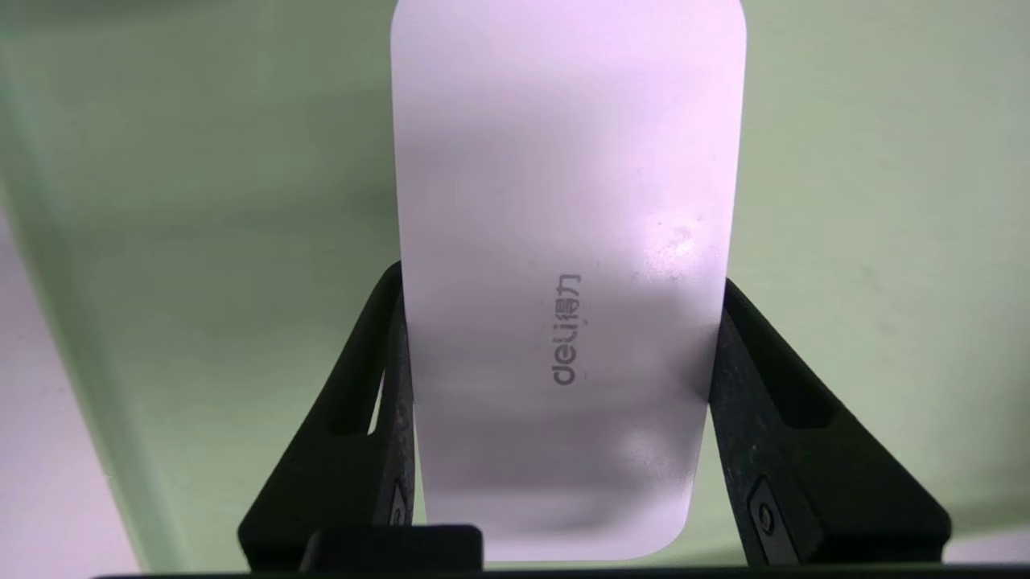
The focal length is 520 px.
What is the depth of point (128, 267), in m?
0.164
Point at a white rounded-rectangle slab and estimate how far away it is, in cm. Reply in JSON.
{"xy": [566, 97], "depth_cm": 9.4}
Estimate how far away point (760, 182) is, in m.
0.178
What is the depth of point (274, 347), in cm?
17.4
